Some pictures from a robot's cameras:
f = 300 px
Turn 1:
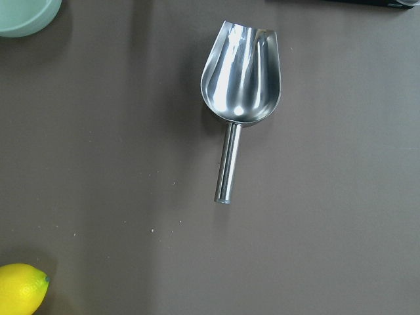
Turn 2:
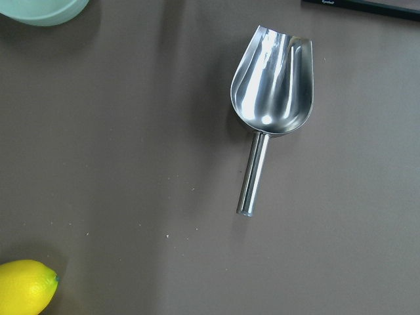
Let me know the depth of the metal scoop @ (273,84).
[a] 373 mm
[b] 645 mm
a
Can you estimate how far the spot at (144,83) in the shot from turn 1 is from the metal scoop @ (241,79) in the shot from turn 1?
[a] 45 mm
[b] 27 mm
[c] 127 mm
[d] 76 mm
c
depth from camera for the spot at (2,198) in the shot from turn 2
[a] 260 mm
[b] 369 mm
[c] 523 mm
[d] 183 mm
b
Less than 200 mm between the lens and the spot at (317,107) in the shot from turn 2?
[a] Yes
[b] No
b
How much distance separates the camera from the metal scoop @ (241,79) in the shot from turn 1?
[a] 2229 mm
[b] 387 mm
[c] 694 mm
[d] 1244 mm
b
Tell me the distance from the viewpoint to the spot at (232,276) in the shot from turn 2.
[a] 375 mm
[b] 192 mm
a
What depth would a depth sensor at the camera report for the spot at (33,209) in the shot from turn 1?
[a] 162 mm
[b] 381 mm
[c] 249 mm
b
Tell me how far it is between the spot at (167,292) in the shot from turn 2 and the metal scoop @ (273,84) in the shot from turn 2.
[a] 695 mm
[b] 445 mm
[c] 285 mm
c
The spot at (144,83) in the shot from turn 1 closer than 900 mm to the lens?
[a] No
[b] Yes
b
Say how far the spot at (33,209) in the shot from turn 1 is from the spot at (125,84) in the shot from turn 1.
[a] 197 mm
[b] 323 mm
a
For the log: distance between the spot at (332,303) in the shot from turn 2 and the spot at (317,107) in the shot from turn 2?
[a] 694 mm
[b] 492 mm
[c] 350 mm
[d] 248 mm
d
